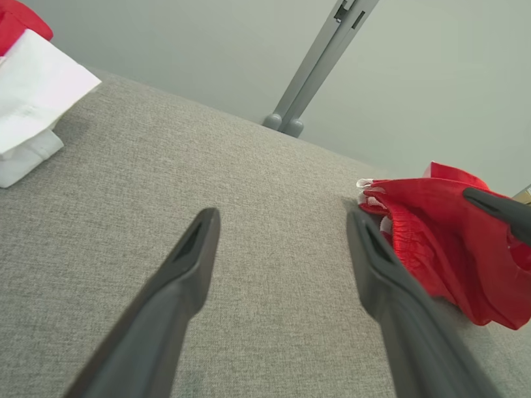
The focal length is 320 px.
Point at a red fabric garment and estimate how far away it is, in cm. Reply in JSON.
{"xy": [475, 267], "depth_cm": 28.2}
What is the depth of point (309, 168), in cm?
35.1
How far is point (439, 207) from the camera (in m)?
0.28
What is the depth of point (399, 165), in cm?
80.4
